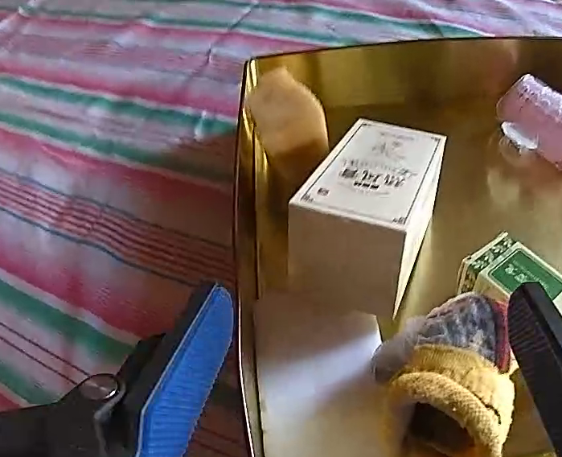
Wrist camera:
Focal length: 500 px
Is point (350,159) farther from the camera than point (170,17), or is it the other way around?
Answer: point (170,17)
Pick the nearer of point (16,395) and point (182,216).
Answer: point (16,395)
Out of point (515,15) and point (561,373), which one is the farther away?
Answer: point (515,15)
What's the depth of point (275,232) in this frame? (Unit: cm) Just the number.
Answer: 27.1
